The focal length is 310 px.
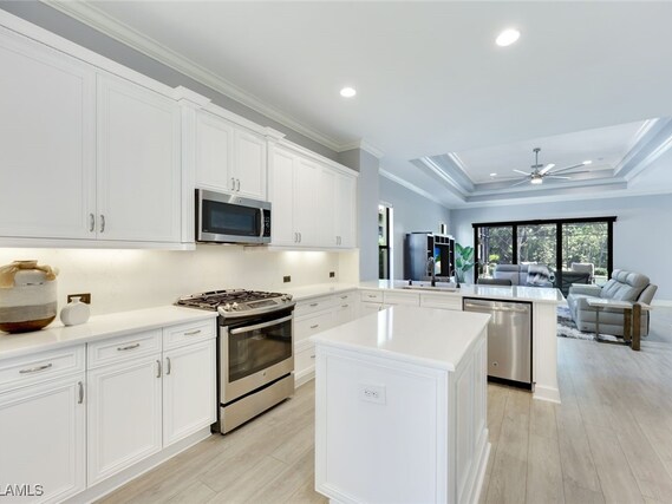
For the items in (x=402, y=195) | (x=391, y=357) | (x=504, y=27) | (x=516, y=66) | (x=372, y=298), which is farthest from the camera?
(x=402, y=195)

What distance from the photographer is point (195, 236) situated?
8.02 ft

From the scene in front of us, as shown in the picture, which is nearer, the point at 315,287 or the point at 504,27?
the point at 504,27

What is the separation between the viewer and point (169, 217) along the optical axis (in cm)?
230

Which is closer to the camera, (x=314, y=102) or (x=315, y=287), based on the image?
(x=314, y=102)

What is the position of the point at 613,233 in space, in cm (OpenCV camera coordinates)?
(715, -49, 799)

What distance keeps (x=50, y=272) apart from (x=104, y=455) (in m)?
1.07

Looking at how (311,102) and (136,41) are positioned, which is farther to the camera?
(311,102)

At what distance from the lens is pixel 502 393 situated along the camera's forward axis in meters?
3.08

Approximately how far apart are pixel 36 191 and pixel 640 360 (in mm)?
6048

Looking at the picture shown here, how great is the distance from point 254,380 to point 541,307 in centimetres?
273

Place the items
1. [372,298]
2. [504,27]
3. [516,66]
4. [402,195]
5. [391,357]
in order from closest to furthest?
[391,357] → [504,27] → [516,66] → [372,298] → [402,195]

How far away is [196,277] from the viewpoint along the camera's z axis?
282cm

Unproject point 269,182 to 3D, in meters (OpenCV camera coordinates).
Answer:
(-0.65, -0.69, 3.11)

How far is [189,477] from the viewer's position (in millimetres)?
1949

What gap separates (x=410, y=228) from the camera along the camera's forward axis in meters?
7.08

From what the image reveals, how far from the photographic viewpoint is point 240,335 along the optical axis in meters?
2.45

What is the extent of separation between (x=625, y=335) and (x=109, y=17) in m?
6.81

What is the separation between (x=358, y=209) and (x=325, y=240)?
863 millimetres

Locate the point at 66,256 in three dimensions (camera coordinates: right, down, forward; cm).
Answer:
(-173, 3, 203)

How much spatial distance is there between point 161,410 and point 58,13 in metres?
2.59

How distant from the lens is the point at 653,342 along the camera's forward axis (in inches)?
180

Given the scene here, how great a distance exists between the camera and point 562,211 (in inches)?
339
